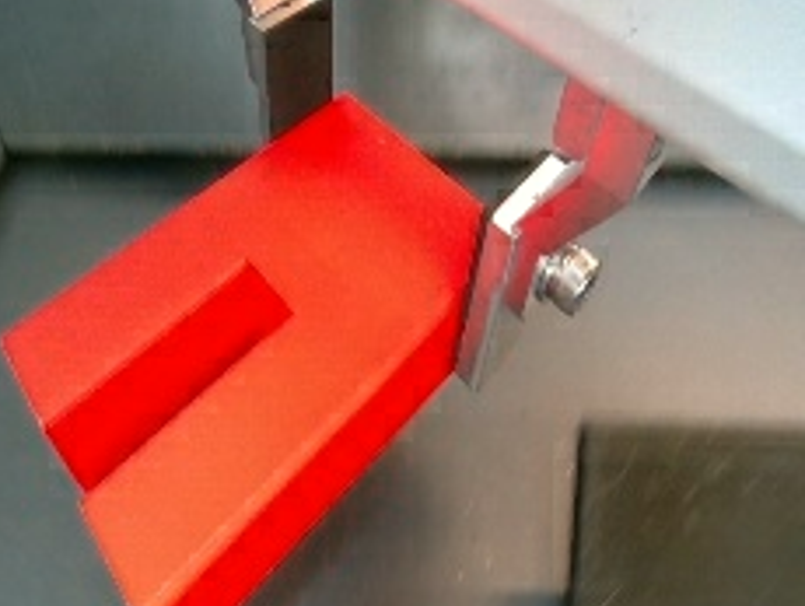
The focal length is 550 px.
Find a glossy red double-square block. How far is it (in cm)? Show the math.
Position in the image: (204, 397)
Endpoints: (85, 510), (429, 165)
Size in the image = sqrt((429 - 85)^2 + (510 - 165)^2) = 487 px
Real size ≈ 10.7 cm
Depth = focal length * real size / size in the image = 550 * 10.7 / 487 = 12.1 cm
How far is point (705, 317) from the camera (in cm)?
19.5
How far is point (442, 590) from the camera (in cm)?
14.5
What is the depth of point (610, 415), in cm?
17.3
